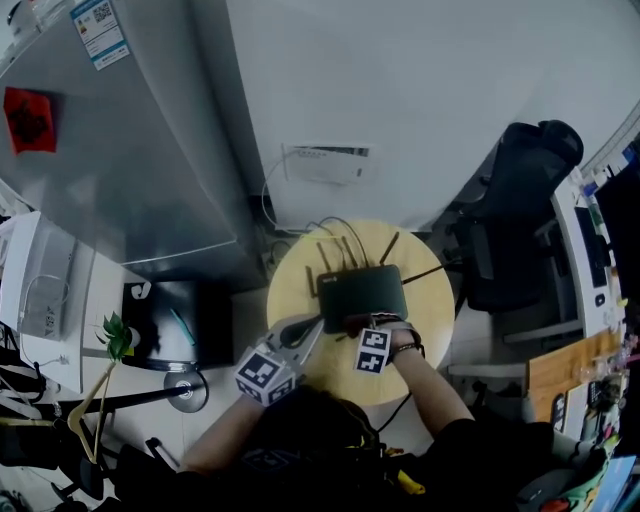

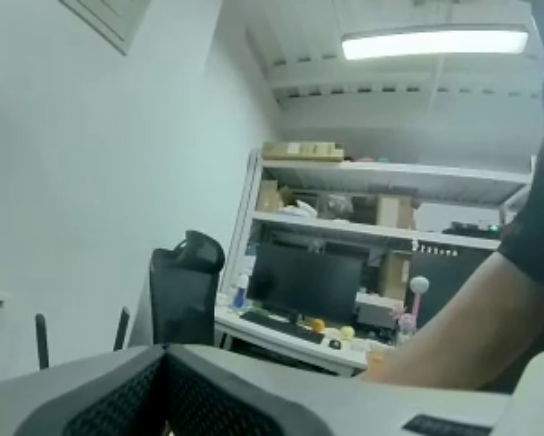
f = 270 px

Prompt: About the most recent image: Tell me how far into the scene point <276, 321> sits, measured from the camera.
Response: 1.53 meters or so.

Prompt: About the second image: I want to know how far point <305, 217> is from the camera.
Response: The depth is 2.05 meters.

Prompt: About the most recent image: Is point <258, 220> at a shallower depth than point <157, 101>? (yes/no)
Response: no

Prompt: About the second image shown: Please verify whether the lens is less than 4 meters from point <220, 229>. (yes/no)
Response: yes

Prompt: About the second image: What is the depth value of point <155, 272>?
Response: 0.94 meters.

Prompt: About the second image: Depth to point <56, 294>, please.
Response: 0.56 meters from the camera.

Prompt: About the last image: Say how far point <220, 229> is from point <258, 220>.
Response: Straight line: 0.40 meters.

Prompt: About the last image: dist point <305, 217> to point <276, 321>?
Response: 0.80 meters

